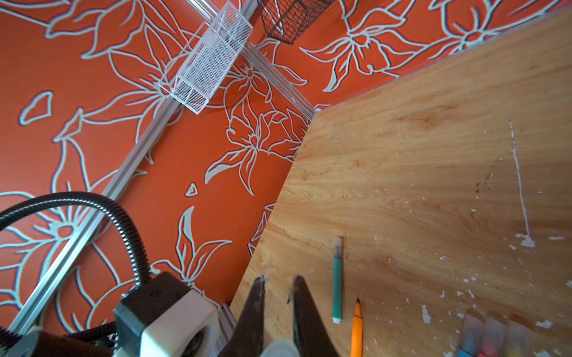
Q1. Distance from camera to pixel (x=410, y=306): does it exceed 10 cm? True or false?
A1. True.

Q2. Which object lies further away from the lens, pixel (x=485, y=176) or pixel (x=295, y=176)?
A2. pixel (x=295, y=176)

Q3. Let me know whether pixel (x=134, y=257) is farther from the camera than 10 cm. True or false?
A3. True.

Q4. Along the viewing direction, how far away is pixel (x=209, y=168) in cm? Roughly is fine. Leave out the unit.
A4. 63

Q5. depth check: pixel (x=98, y=154) vs pixel (x=201, y=274), which is farther
A5. pixel (x=201, y=274)

